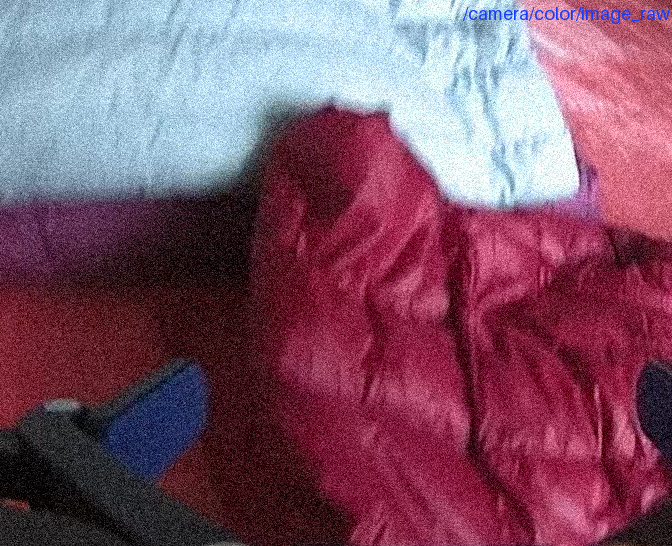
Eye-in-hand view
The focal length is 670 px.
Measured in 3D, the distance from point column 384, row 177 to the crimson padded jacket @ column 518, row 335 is 88 mm.
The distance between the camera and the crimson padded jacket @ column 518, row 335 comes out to 274 mm.
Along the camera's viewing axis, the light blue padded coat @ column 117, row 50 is 245 mm out.
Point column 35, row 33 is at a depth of 233 mm.
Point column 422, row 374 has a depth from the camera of 239 mm.
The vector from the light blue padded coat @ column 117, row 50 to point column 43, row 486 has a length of 200 mm.
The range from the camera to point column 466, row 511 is 206 mm.
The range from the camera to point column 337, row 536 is 191 mm.
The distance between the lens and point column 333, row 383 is 224 mm.
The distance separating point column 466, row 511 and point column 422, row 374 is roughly 54 mm.
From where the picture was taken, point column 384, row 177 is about 255 mm away.
